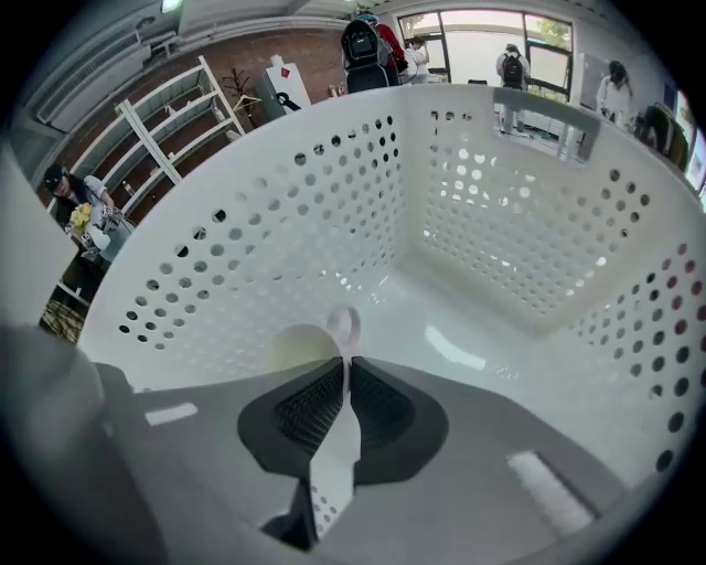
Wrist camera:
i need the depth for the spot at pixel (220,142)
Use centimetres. about 171.7 centimetres
